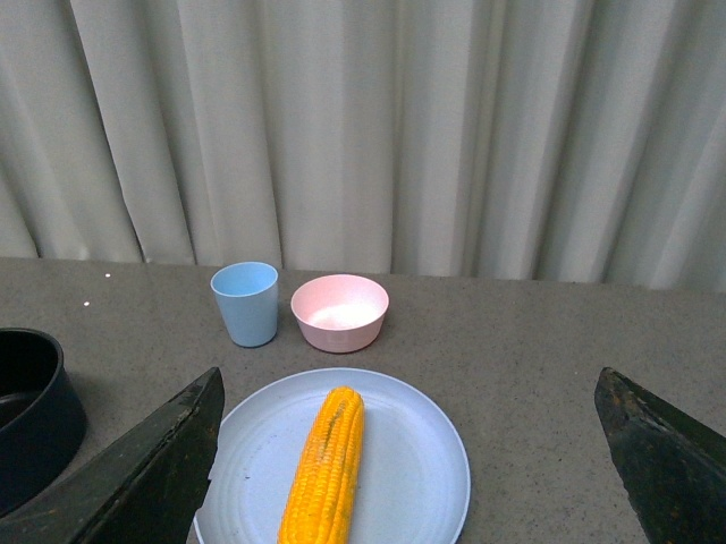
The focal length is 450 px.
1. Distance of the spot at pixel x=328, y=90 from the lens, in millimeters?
Depth: 568 mm.
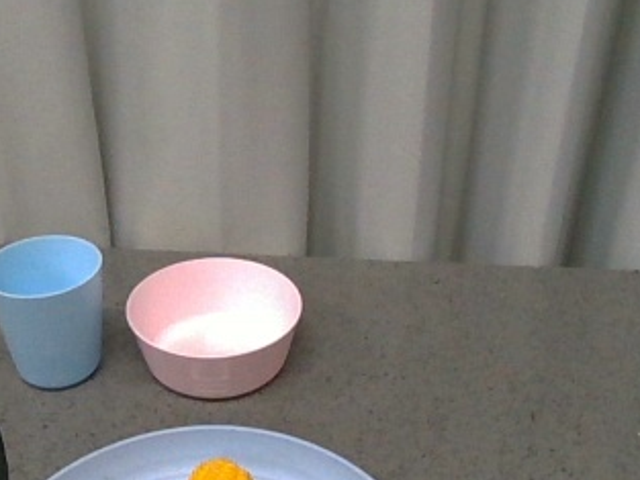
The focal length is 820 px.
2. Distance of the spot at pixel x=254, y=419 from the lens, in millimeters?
Depth: 526 mm.
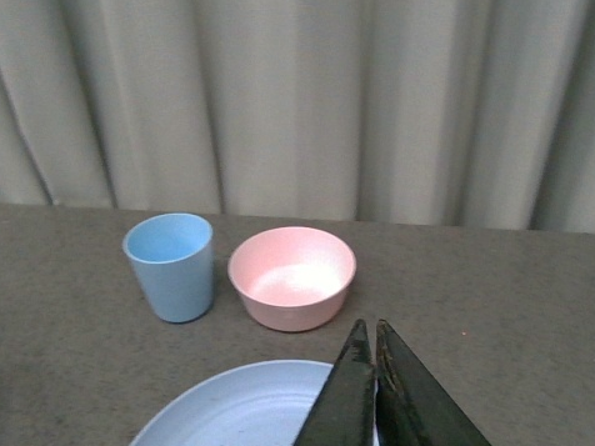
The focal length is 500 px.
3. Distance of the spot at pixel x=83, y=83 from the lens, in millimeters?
Depth: 594 mm.
